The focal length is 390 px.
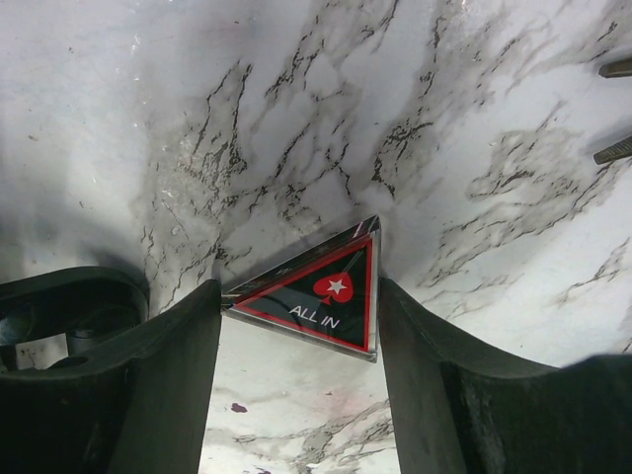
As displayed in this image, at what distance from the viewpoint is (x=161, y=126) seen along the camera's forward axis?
0.114 m

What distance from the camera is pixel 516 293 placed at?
15.3 cm

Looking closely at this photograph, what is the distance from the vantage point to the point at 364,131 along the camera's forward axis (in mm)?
115

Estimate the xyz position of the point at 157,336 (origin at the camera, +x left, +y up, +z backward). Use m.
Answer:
(0.038, -0.023, -0.091)

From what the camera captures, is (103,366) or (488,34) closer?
(103,366)

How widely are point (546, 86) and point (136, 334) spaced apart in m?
0.126

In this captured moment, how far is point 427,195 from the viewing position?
12.7 centimetres

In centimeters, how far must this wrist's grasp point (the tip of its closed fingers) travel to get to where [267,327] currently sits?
2.3

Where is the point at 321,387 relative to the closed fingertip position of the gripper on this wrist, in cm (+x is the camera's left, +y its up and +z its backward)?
(-0.7, -5.4, -4.3)

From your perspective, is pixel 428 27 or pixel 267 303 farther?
pixel 267 303

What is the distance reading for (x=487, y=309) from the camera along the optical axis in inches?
6.23

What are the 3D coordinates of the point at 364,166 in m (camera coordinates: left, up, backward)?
(-0.014, 0.023, -0.121)

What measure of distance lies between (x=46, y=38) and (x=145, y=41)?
0.085ft

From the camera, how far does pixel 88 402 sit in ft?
0.186

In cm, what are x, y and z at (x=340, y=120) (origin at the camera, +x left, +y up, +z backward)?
(-0.6, 3.5, -11.3)

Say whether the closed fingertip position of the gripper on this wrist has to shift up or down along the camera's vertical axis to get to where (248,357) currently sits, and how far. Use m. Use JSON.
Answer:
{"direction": "down", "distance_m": 0.035}

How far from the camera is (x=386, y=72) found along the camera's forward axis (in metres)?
0.105

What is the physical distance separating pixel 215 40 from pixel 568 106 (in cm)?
10.0

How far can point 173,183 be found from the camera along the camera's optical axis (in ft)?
0.411

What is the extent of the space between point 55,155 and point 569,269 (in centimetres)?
18.3

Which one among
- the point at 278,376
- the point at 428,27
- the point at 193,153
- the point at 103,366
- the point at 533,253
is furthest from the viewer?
the point at 278,376

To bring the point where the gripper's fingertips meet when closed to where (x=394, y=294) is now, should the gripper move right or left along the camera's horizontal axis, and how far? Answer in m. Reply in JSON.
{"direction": "right", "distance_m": 0.030}

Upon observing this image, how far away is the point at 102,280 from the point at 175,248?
26mm

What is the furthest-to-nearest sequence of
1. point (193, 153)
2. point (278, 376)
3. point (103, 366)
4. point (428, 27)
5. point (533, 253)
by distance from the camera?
point (278, 376) → point (533, 253) → point (193, 153) → point (428, 27) → point (103, 366)

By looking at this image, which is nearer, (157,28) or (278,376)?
(157,28)

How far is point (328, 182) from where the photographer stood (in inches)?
4.91
